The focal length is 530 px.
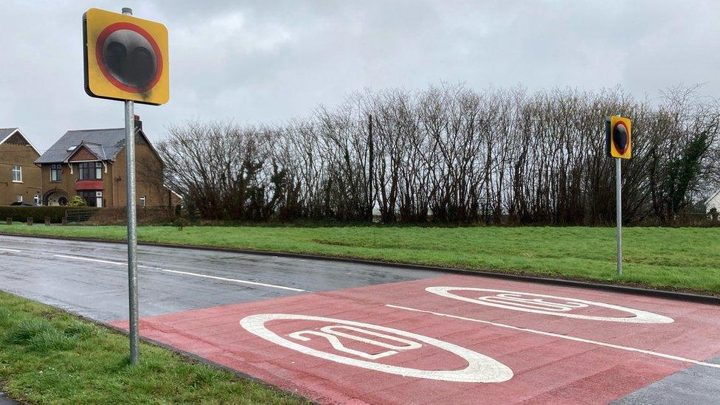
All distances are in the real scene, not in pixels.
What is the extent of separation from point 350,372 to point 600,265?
10959 millimetres

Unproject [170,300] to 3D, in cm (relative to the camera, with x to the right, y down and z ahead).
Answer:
(-357, 184, 1005)

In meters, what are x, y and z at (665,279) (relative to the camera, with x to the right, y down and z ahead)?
(6.48, 1.64, 11.35)

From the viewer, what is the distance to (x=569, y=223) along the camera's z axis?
3425cm

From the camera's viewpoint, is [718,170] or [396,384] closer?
[396,384]

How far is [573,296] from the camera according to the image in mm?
10359

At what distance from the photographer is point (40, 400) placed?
440 centimetres

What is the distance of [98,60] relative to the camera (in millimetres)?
4680

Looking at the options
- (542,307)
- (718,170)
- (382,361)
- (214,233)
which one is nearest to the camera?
(382,361)

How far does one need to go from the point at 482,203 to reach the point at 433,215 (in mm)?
3332

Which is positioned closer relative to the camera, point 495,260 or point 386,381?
point 386,381

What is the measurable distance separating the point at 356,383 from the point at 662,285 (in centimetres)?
833

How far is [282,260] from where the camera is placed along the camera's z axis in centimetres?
1723

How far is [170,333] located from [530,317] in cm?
540

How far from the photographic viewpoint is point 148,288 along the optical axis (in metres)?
11.5

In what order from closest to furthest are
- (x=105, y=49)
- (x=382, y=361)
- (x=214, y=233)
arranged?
1. (x=105, y=49)
2. (x=382, y=361)
3. (x=214, y=233)

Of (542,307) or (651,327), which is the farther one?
(542,307)

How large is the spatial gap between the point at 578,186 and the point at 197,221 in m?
27.0

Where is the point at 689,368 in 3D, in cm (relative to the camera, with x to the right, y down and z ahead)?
(355, 179, 577)

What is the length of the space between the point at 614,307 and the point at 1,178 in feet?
243

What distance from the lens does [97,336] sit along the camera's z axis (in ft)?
21.4

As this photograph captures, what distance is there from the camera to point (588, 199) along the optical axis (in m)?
34.3

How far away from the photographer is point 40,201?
2603 inches
